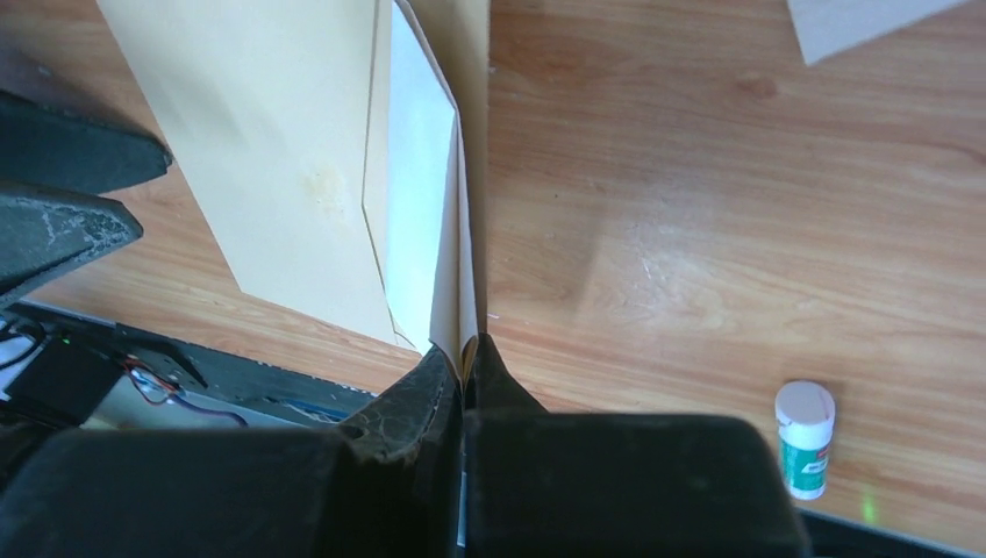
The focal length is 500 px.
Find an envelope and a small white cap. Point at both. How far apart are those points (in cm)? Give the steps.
Envelope: at (295, 87), depth ~ 15.3 cm
Small white cap: at (802, 403), depth ~ 19.3 cm
Gap in the image plane ~ 21.2 cm
Depth gap = 19.3 - 15.3 = 4.0 cm
Total distance = sqrt(gap in the image plane**2 + depth gap**2) = sqrt(21.2**2 + 4.0**2) = 21.6 cm
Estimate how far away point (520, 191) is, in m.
0.162
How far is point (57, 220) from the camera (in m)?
0.145
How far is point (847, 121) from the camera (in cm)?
11.5
